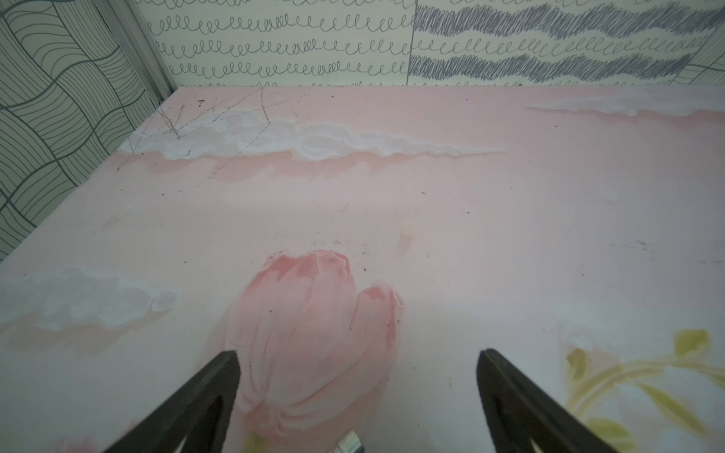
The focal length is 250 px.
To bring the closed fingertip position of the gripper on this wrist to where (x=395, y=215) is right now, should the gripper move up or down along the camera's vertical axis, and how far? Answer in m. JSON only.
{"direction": "up", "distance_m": 0.055}

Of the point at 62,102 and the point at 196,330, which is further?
the point at 62,102

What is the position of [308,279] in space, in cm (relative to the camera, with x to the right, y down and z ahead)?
(-3.6, 4.0, 18.4)

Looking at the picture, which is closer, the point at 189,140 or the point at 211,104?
the point at 189,140

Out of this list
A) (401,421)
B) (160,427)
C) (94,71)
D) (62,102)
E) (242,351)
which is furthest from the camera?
(94,71)

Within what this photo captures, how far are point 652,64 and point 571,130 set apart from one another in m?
0.243

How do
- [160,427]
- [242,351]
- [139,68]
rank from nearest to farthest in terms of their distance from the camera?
[160,427], [242,351], [139,68]

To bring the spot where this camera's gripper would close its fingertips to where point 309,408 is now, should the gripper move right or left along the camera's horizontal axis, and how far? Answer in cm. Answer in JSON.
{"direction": "left", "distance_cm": 2.6}

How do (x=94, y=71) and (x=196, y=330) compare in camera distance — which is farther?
(x=94, y=71)

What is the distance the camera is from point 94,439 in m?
0.130

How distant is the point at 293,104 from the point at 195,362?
0.300 metres

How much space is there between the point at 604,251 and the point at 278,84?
452mm

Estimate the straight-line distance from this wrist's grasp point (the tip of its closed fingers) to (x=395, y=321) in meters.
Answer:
0.074

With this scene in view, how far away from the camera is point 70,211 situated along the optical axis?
9.06 inches

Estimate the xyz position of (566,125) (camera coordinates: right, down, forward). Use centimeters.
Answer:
(25.0, -10.7, 30.5)

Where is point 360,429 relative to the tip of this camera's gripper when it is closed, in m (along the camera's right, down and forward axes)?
(0.001, 0.050, 0.036)

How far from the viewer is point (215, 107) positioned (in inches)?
13.57

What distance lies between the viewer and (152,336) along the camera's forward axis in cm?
16.1

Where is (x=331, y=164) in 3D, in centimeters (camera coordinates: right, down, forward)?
(-2.8, -5.5, 26.6)

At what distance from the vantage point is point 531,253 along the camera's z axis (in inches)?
7.66

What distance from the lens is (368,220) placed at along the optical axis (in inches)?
8.56

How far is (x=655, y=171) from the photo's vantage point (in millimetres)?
249

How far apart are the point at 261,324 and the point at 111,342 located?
93 mm

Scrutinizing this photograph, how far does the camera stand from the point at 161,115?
0.334 m

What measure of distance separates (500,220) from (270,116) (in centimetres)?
28.7

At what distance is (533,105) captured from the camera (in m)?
0.335

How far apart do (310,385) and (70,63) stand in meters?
0.429
